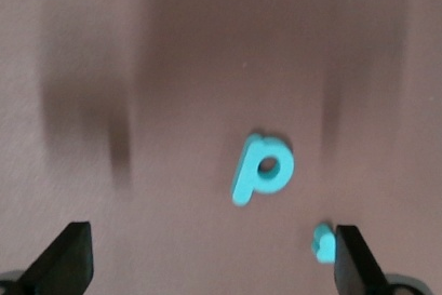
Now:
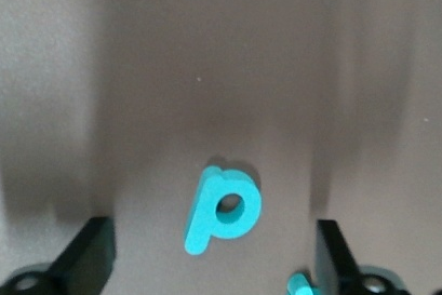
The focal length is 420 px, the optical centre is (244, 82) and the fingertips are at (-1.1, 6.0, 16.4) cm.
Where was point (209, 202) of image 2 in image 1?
[252, 162]
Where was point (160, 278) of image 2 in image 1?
[211, 223]
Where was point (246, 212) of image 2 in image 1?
[281, 172]
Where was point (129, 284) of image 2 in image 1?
[184, 228]
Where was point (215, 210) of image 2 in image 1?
[257, 169]
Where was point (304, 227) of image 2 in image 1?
[326, 185]
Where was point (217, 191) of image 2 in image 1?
[259, 154]
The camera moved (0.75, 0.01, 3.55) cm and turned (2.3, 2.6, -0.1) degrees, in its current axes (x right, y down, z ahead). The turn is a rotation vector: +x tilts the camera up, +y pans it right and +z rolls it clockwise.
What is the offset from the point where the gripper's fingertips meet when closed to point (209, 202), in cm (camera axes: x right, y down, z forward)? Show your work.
In image 1: (252, 162)
Lens distortion: small
Corrected for the turn = (252, 162) rotated by (-2.3, -2.6, 0.1) degrees = (233, 180)
Disparity in x = 233 − 209 = 24 px
Pixels from centre = 233 − 244 = -11 px
Depth = (focal length × move right − pixels from centre × move ahead) ÷ disparity = (420 × 0.75 − (-11) × 3.55) ÷ 24 = (315 − (-39.05)) ÷ 24 = 354.05 ÷ 24 = 14.8 cm
Right of the camera = (x − centre x) × depth ÷ focal length = (209 − 244) × 14.8 ÷ 420 = -1.2 cm
Down from the camera = (y − centre y) × depth ÷ focal length = (202 − 82) × 14.8 ÷ 420 = 4.2 cm
From the fingertips = (right, down, depth) − fingertips = (-1.2, 4.2, 14.8) − (-1.1, 6.0, 16.4) = (-0.1, -1.8, -1.6) cm
Is that point where the fingertips would close? no
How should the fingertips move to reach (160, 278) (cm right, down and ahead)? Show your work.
In image 1: (211, 223)
Lens distortion: small
Corrected for the turn = (211, 223) rotated by (-2.3, -2.6, 0.1) degrees = (191, 243)
Disparity in y = 243 − 278 = -35 px
Pixels from centre = 243 − 82 = 161 px
Depth = (focal length × move down − pixels from centre × move ahead) ÷ disparity = (420 × 0.01 − 161 × 3.55) ÷ (-35) = (4.2 − 571.55) ÷ (-35) = -567.35 ÷ (-35) = 16.2 cm
Right of the camera = (x − centre x) × depth ÷ focal length = (160 − 244) × 16.2 ÷ 420 = -3.2 cm
Down from the camera = (y − centre y) × depth ÷ focal length = (278 − 82) × 16.2 ÷ 420 = 7.6 cm
From the fingertips = (right, down, depth) − fingertips = (-3.2, 7.6, 16.2) − (-1.1, 6.0, 16.4) = (-2.1, 1.6, -0.2) cm
Is that point where the fingertips would close? maybe
